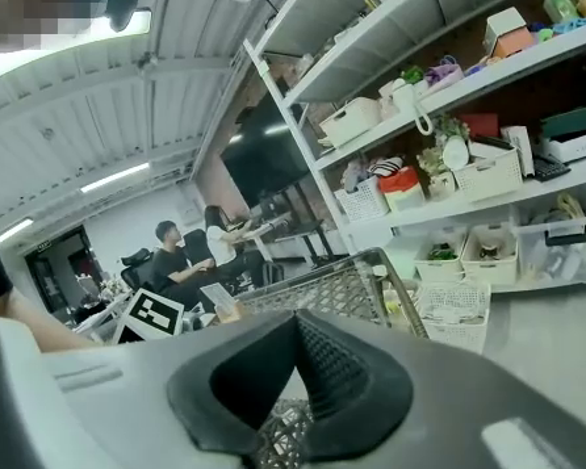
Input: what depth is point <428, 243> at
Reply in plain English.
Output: 3.6 feet, roughly.
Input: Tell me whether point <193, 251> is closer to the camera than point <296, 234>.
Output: No
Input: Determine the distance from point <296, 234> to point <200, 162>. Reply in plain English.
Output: It comes to 10.9 feet.
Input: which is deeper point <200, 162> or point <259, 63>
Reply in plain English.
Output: Point <200, 162> is deeper.
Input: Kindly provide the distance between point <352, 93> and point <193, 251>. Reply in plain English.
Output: Close to 7.9 feet.
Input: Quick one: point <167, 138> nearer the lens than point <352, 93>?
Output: No
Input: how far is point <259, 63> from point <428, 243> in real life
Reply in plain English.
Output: Straight line: 5.0 feet.
